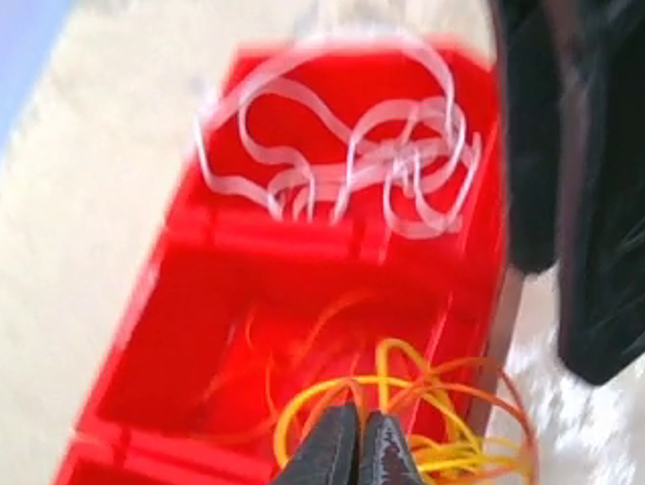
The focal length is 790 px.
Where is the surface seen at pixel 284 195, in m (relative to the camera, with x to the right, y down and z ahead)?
(-0.022, -0.028, 0.505)

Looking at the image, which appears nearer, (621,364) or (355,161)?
(621,364)

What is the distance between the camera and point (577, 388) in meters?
0.378

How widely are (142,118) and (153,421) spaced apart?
27.8cm

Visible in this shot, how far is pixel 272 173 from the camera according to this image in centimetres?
50.2

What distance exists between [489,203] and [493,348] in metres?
0.075

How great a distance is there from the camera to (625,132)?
149 mm

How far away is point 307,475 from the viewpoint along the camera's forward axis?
0.345 ft

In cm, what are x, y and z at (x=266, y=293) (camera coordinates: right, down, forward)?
(-3.1, 3.0, 46.5)

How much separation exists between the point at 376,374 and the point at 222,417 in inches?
3.83

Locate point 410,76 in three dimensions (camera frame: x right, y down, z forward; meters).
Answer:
(0.050, -0.092, 0.445)

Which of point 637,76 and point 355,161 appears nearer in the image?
point 637,76

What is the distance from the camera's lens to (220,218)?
0.429 meters

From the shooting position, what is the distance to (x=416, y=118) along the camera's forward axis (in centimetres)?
46.6

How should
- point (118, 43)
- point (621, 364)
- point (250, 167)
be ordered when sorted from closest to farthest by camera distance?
point (621, 364), point (250, 167), point (118, 43)

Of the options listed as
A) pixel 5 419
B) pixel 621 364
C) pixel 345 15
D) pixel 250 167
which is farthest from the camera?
pixel 345 15

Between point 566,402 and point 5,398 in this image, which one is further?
point 5,398

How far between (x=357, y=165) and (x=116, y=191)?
204mm

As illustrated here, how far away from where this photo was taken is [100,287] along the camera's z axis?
560mm

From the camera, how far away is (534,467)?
368mm

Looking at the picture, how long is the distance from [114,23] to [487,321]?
469mm

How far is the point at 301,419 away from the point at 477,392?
10.5 cm

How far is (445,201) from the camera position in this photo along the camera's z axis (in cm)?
45.5
